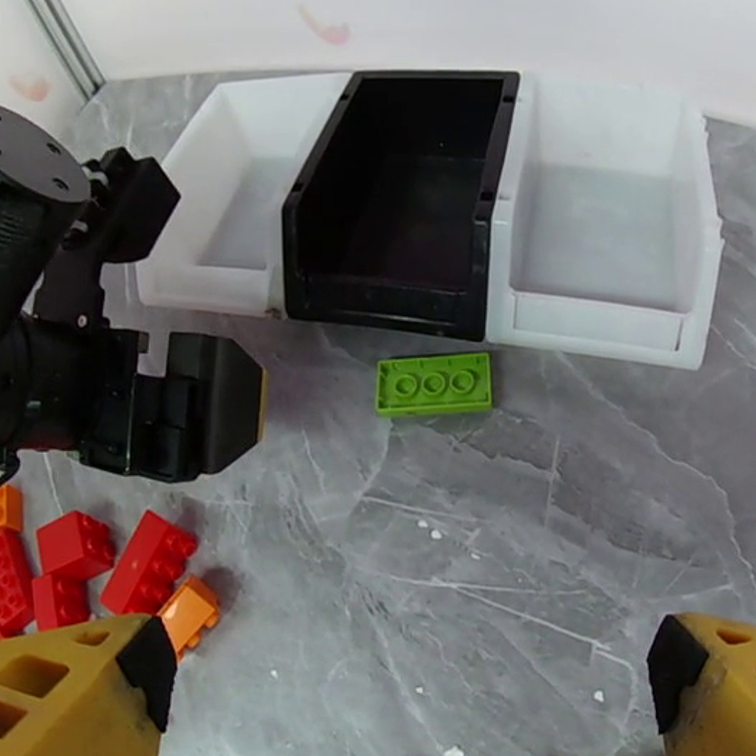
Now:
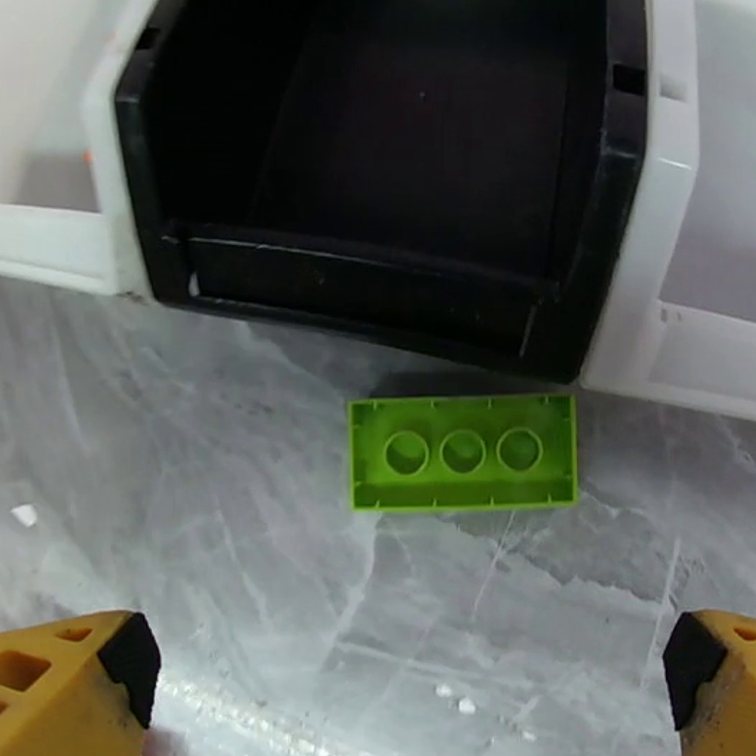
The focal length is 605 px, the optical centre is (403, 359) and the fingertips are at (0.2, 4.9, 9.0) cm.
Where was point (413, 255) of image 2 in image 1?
[407, 281]
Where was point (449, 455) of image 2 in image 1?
[427, 385]
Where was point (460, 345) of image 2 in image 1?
[428, 324]
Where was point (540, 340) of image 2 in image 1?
[462, 316]
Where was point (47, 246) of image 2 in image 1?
[226, 288]
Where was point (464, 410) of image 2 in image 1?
[434, 363]
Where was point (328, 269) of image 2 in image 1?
[371, 291]
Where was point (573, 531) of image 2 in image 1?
[495, 430]
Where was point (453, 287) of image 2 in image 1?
[423, 292]
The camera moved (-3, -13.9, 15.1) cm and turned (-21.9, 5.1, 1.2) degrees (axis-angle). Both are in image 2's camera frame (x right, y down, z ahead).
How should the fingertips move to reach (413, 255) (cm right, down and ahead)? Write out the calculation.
Match in image 1: (407, 281)
Lens distortion: small
Corrected for the turn = (407, 281) rotated by (21.9, -5.1, -1.2) degrees = (345, 20)
Shift in y = 20 - 255 = -235 px
Pixels from centre = 20 - 359 = -339 px
Depth = (focal length · move down - pixels from centre · move ahead) / shift = (605 · (-13.9) - (-339) · 15.1) / (-235) = (-8409.5 - (-5118.9)) / (-235) = -3290.6 / (-235) = 14.0 cm
Right of the camera = (x - centre x) · depth / focal length = (413 - 403) · 14.0 / 605 = 0.2 cm
Down from the camera = (y - centre y) · depth / focal length = (255 - 359) · 14.0 / 605 = -2.4 cm
Offset = (right, down, depth) - fingertips = (0.2, -2.4, 14.0) - (0.2, 4.9, 9.0) = (0.0, -7.3, 5.0) cm
Between the fingers? no
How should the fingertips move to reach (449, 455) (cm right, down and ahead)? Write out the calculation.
Match in image 1: (427, 385)
Lens distortion: small
Corrected for the turn = (427, 385) rotated by (21.9, -5.1, -1.2) degrees = (370, 145)
Shift in y = 145 - 455 = -310 px
Pixels from centre = 145 - 359 = -214 px
Depth = (focal length · move down - pixels from centre · move ahead) / shift = (605 · (-13.9) - (-214) · 15.1) / (-310) = (-8409.5 - (-3231.4)) / (-310) = -5178.1 / (-310) = 16.7 cm
Right of the camera = (x - centre x) · depth / focal length = (449 - 403) · 16.7 / 605 = 1.3 cm
Down from the camera = (y - centre y) · depth / focal length = (455 - 359) · 16.7 / 605 = 2.6 cm
Offset = (right, down, depth) - fingertips = (1.3, 2.6, 16.7) - (0.2, 4.9, 9.0) = (1.1, -2.3, 7.7) cm
Between the fingers? no
